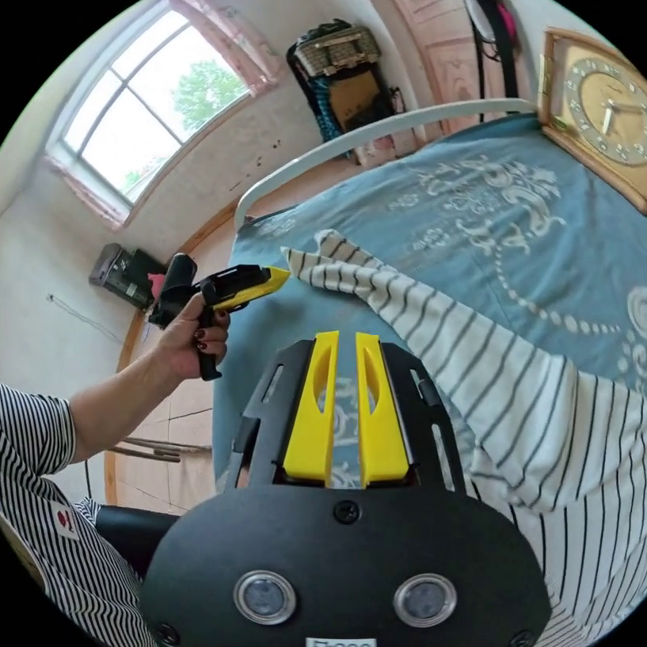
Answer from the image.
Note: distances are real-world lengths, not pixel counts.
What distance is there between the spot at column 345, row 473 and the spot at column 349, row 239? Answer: 464 millimetres
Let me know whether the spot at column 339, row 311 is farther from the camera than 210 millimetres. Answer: yes
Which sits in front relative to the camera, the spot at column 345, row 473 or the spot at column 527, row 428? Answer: the spot at column 527, row 428
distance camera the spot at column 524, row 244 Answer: 281 millimetres
